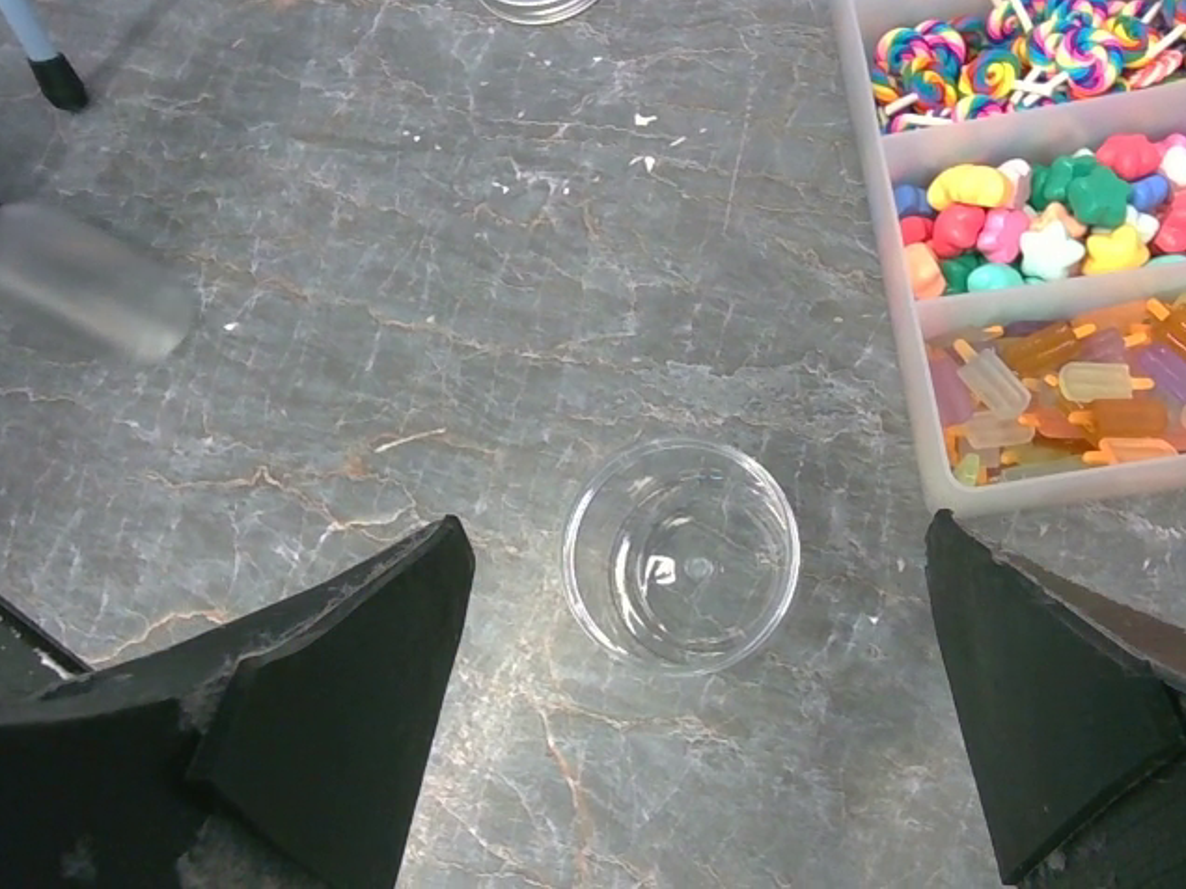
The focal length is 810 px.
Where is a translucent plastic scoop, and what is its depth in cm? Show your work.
Pixel: (73, 284)
Endpoints: (26, 323), (69, 217)
Apparent span = sqrt((69 - 26)^2 + (323 - 217)^2) = 114 px
Physical span ≈ 6.1 cm
Depth = focal length * physical span / apparent span = 810 * 6.1 / 114 = 43.3 cm
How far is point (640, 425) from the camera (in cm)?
35.2
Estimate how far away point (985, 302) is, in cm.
29.7
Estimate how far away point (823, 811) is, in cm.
30.1
